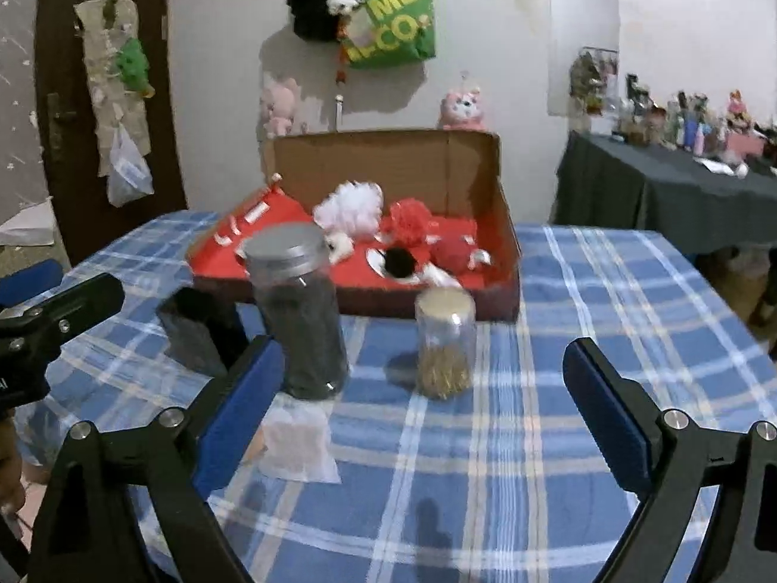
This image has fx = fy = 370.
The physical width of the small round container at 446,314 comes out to 4.0 cm.
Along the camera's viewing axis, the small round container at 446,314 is 23.4 cm out.
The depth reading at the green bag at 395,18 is 105.8 cm.
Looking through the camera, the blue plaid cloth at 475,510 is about 17.2 cm away.
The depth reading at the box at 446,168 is 54.4 cm.
